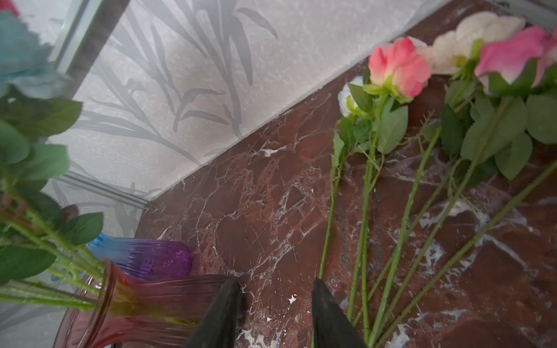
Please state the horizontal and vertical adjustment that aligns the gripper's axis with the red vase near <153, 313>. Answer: Left by 0.149 meters, down by 0.165 meters
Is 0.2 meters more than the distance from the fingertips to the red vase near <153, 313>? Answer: No
